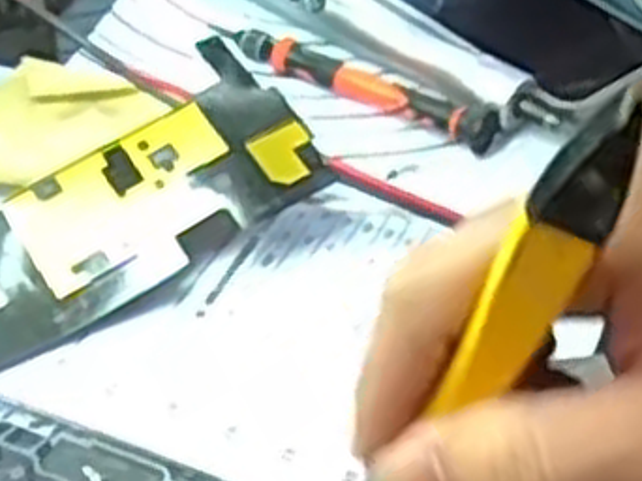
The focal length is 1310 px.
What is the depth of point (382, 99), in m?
0.52
